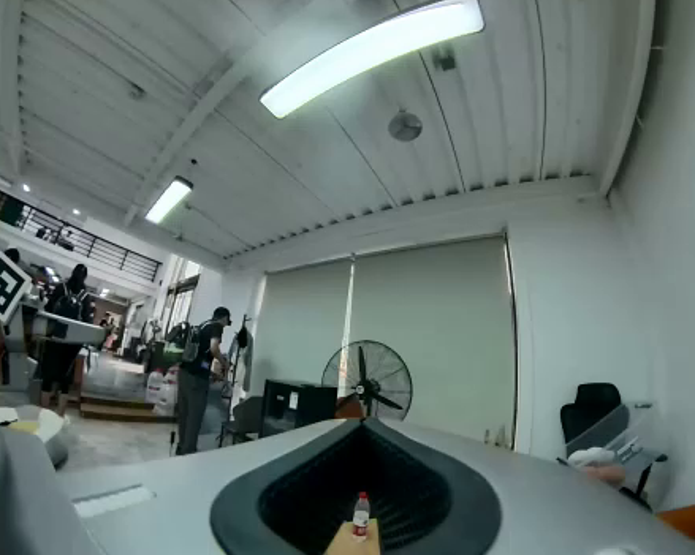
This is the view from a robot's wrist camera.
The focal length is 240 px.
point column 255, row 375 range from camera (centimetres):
320.4
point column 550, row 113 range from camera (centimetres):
116.7
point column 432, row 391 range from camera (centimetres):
184.7
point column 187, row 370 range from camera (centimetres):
204.5
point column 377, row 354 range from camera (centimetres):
174.1
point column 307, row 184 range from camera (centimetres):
233.1
